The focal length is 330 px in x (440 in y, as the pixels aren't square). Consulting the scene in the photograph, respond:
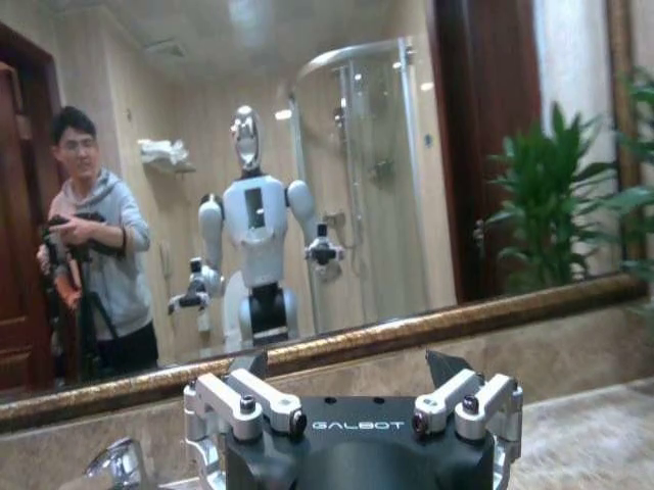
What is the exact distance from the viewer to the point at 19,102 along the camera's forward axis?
191.3cm

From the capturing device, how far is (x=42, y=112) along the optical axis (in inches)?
75.80

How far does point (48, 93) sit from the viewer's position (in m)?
1.929

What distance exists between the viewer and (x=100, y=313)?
146.7 cm

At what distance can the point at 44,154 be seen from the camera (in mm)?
1888

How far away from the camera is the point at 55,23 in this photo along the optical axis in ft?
6.638

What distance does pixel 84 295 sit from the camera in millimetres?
1454
